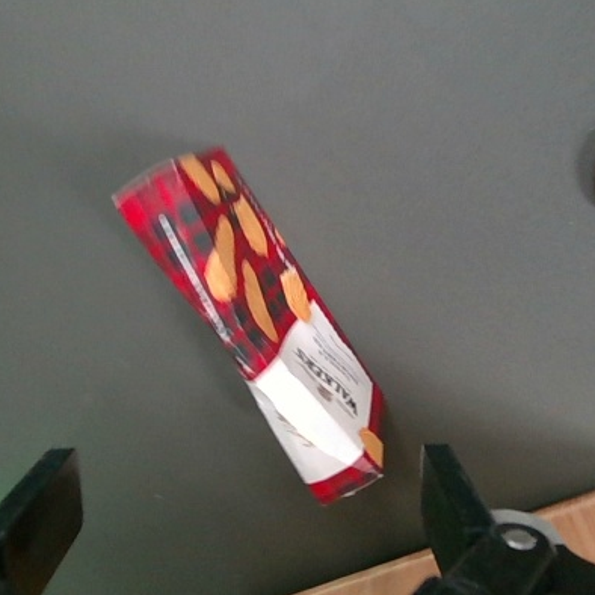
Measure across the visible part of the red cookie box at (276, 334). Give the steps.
True size ≈ 20.7 cm
Opposite edges: (160, 164), (376, 480)
Apparent size = √((376 - 160)² + (480 - 164)²) = 383 px
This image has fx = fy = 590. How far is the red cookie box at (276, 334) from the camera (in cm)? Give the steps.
Distance = focal length · true size / apparent size = 590 · 20.7 / 383 = 31.9 cm
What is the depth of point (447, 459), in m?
0.14
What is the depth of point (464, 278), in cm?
39.4
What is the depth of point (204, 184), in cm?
32.5
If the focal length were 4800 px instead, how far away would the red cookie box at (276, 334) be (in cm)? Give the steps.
Distance = focal length · true size / apparent size = 4800 · 20.7 / 383 = 259.4 cm
